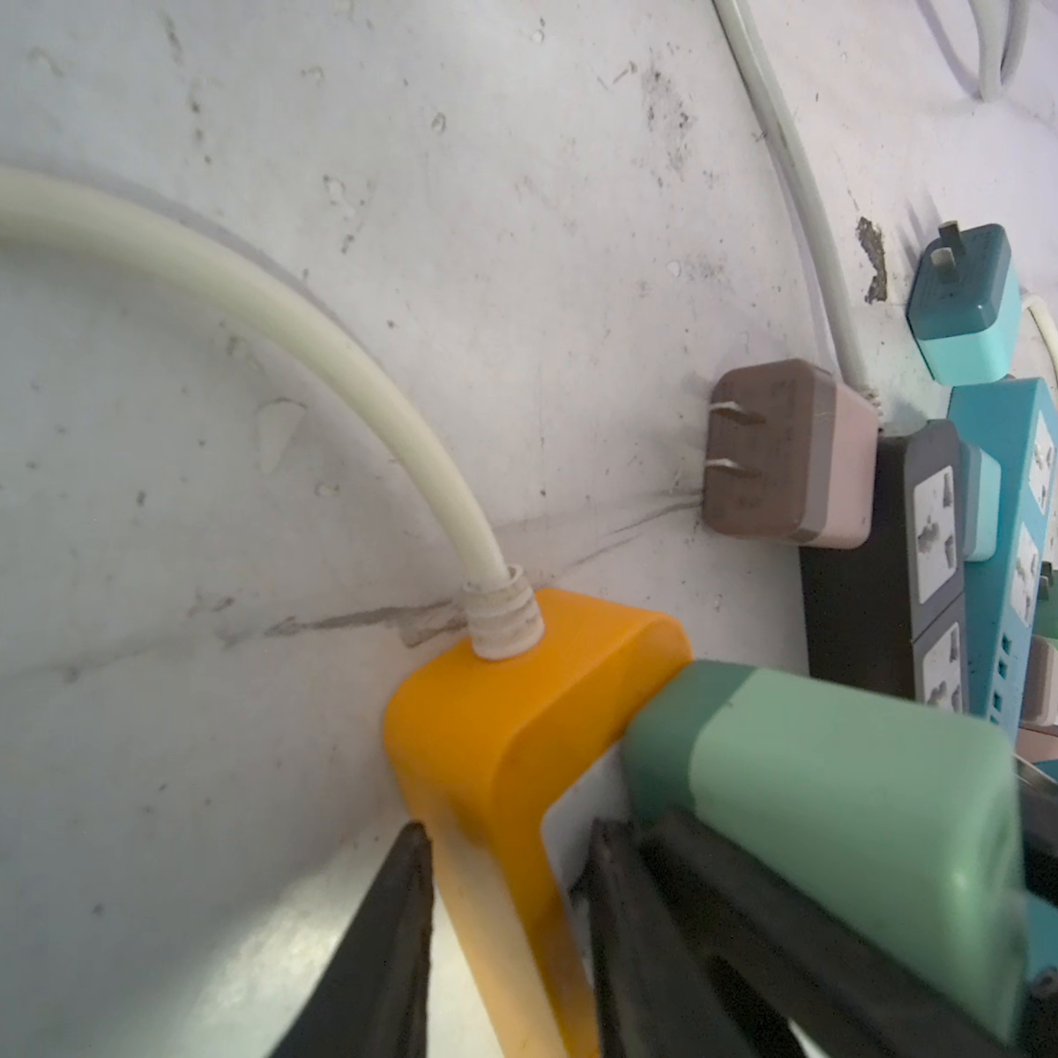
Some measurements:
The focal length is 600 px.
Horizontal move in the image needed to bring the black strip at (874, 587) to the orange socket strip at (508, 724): left.
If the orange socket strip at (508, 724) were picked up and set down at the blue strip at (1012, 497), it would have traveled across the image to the right.
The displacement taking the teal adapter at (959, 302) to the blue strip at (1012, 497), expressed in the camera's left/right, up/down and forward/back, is 0.034 m right, 0.069 m down and 0.017 m forward.
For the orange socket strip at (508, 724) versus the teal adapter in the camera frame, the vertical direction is down.
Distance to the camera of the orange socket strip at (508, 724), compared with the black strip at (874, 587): closer.
